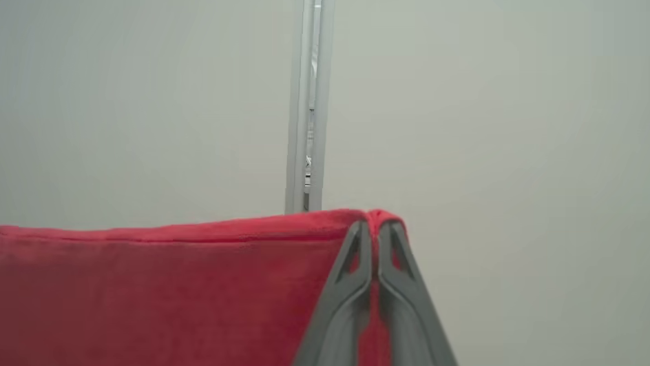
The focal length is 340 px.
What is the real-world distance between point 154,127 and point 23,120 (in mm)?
343

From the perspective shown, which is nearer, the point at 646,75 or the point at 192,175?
the point at 646,75

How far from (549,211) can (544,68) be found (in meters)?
0.223

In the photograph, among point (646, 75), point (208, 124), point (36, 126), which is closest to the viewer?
point (646, 75)

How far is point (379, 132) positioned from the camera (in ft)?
1.895

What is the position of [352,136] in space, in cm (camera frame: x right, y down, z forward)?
(4.8, -8.2, 59.4)

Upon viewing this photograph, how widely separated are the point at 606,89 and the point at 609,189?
14.9cm

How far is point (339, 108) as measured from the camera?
604 mm

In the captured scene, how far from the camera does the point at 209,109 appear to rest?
0.688 meters

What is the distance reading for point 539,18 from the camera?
0.494m

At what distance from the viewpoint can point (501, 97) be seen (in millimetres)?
511

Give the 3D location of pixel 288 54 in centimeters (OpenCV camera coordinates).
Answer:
(-6.5, -23.2, 64.0)

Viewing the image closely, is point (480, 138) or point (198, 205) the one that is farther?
point (198, 205)

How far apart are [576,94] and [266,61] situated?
0.526 m

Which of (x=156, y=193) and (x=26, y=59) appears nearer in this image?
(x=156, y=193)

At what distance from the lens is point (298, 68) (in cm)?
63.1

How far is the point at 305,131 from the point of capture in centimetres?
62.5

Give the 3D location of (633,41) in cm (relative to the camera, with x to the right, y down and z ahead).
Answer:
(45.2, -21.2, 44.2)

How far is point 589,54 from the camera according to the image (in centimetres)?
46.4

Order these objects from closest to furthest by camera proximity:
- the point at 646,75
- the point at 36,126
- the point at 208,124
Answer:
1. the point at 646,75
2. the point at 208,124
3. the point at 36,126

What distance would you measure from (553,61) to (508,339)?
44.3cm

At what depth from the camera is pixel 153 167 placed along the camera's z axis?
2.372 ft

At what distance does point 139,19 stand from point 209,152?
0.317 m
